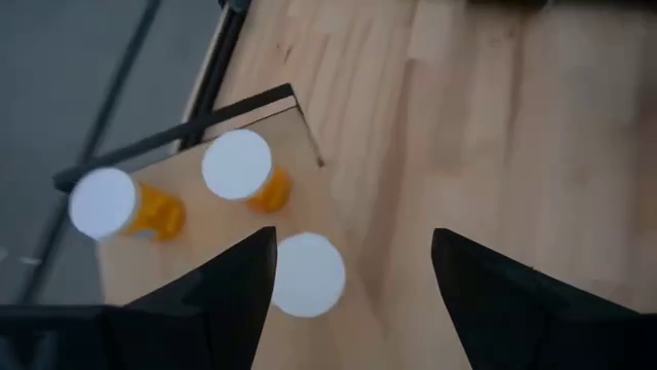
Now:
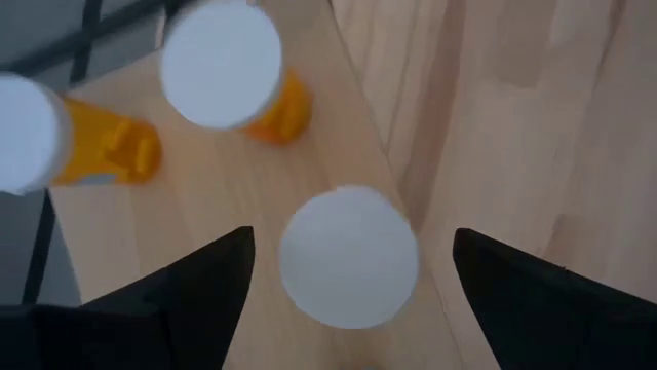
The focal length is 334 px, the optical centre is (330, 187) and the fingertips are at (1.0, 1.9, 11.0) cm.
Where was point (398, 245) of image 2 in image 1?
[333, 264]
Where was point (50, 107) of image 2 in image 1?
[132, 186]
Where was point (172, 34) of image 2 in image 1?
[213, 142]
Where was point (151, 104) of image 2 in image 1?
[184, 185]
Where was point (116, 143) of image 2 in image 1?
[156, 211]
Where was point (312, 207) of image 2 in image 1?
[286, 244]
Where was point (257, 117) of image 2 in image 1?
[257, 194]
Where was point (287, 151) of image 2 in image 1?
[273, 218]
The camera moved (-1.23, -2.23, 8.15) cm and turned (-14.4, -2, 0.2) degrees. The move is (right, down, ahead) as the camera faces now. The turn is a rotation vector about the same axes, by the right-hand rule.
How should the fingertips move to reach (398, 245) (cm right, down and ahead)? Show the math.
Match in image 1: (333, 264)
Lens distortion: small
With the camera's turn undone = (333, 264) rotated by (14.4, 2, -0.2) degrees = (345, 179)
Shift in y = 179 - 245 = -66 px
Pixels from centre = 179 - 187 = -8 px
Depth = (focal length * move down - pixels from centre * move ahead) / shift = (334 * (-2.23) - (-8) * 8.15) / (-66) = (-744.82 - (-65.2)) / (-66) = -679.62 / (-66) = 10.3 cm
Right of the camera = (x - centre x) * depth / focal length = (398 - 330) * 10.3 / 334 = 2.1 cm
Down from the camera = (y - centre y) * depth / focal length = (245 - 187) * 10.3 / 334 = 1.8 cm
From the fingertips = (right, down, depth) - fingertips = (2.1, 1.8, 10.3) - (1.0, 1.9, 11.0) = (1.1, -0.1, -0.7) cm
Between the fingers? yes
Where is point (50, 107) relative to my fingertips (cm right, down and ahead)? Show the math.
Match in image 1: (132, 186)
Lens distortion: small
With the camera's turn undone = (132, 186) rotated by (14.4, 2, -0.2) degrees = (141, 102)
Shift in x = 141 - 50 = 91 px
Pixels from centre = 141 - 330 = -189 px
Depth = (focal length * move right - pixels from centre * move ahead) / shift = (334 * (-1.23) - (-189) * 8.15) / 91 = (-410.82 - (-1540.35)) / 91 = 1129.53 / 91 = 12.4 cm
Right of the camera ≈ -10.6 cm
Down from the camera ≈ -3.0 cm
From the fingertips = (right, down, depth) - fingertips = (-10.6, -3.0, 12.4) - (1.0, 1.9, 11.0) = (-11.6, -4.9, 1.4) cm
Between the fingers? no
